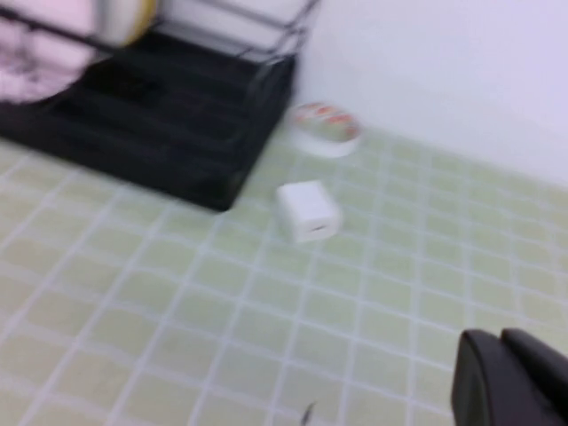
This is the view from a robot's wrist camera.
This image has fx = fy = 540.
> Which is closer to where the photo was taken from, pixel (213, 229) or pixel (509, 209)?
pixel (213, 229)
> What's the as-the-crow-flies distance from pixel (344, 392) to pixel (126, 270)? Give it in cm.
19.6
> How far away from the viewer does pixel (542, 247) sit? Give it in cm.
57.8
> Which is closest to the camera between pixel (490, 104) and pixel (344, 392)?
pixel (344, 392)
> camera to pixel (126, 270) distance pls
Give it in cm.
43.5
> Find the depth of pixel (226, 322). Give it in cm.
41.7
